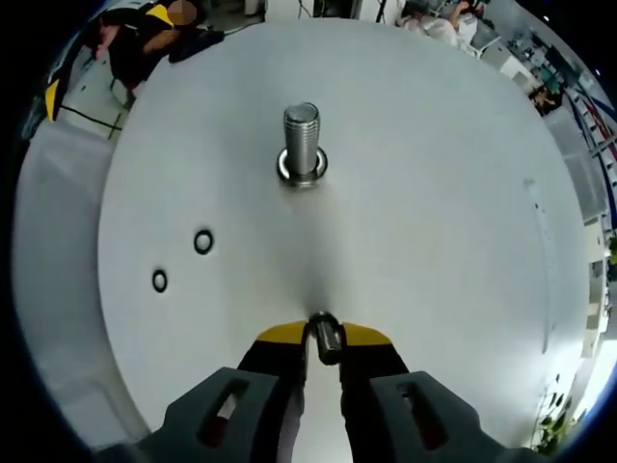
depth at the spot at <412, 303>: 13.4 centimetres.
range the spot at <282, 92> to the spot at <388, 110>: 11.1 centimetres.
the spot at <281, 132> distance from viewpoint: 15.9 centimetres.
